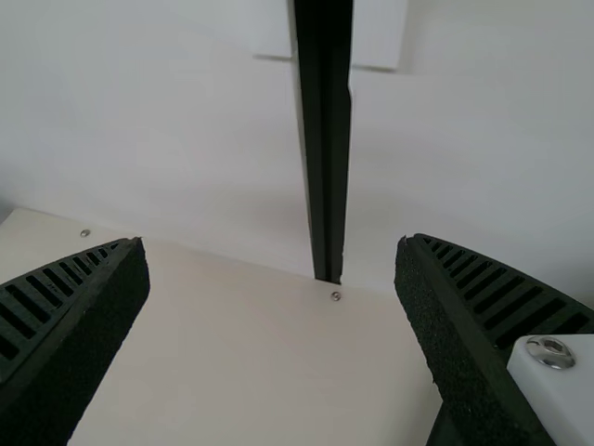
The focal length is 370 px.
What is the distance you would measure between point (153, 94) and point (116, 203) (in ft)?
0.864

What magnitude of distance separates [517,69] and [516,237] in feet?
0.583

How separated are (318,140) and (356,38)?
96mm

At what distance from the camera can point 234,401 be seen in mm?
452

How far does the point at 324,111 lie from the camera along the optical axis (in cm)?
27.7

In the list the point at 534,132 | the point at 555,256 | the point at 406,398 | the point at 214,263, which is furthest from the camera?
the point at 214,263

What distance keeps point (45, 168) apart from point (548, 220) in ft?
1.977

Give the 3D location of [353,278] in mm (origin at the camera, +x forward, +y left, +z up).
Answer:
(502, -76, -76)

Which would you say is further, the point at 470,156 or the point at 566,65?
the point at 470,156

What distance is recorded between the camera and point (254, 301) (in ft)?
1.722

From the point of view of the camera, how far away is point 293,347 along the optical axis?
484 mm

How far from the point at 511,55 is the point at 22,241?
731 mm

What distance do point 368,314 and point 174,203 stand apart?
300mm

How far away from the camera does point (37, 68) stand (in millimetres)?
337

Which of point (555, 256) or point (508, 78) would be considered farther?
point (555, 256)

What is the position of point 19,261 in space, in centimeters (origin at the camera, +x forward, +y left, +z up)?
(59.4, 45.9, -6.4)

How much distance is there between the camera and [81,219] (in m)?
0.624

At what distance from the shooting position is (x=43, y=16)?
285mm

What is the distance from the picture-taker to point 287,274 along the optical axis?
545 millimetres

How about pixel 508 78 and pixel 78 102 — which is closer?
pixel 508 78

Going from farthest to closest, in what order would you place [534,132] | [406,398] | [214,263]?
[214,263], [406,398], [534,132]

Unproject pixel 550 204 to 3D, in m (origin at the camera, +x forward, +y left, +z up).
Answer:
(0.290, -0.204, 0.014)

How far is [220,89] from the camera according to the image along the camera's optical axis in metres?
0.292
